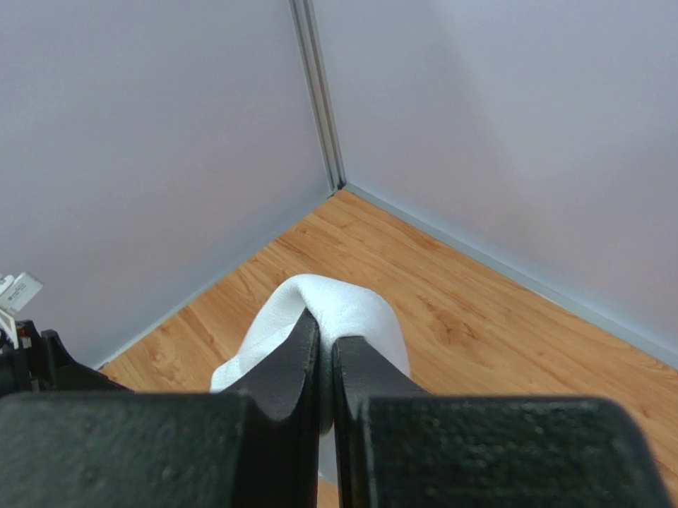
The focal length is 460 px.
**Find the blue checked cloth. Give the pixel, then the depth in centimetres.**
can't see any blue checked cloth

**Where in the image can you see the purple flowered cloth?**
no purple flowered cloth in view

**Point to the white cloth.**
(330, 307)

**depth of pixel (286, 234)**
roughly 99.0 centimeters

